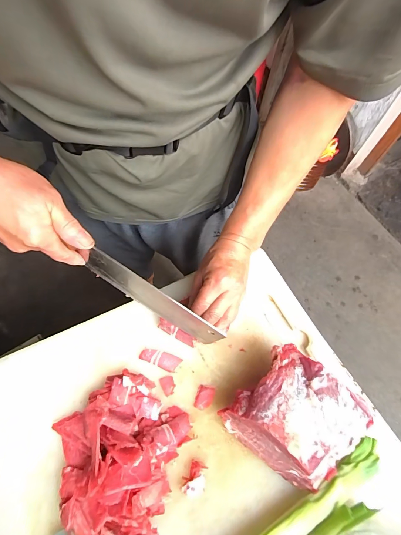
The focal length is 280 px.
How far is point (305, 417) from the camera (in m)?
0.295
